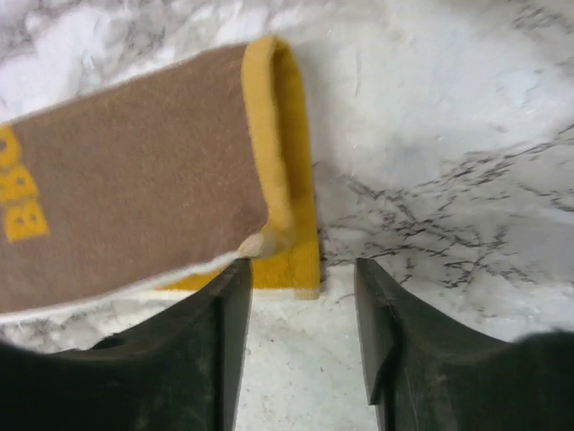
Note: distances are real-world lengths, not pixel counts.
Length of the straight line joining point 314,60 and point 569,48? About 10.7 cm.
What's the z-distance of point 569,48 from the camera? Somewhere near 14.2 cm.
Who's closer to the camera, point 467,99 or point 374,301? point 374,301
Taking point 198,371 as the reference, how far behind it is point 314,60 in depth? Approximately 10.0 cm.
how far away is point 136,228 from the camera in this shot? Close to 23.8 cm.
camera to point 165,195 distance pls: 22.6 cm from the camera.
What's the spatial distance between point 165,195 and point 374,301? 15.5 cm
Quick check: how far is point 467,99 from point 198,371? It's about 14.7 cm.
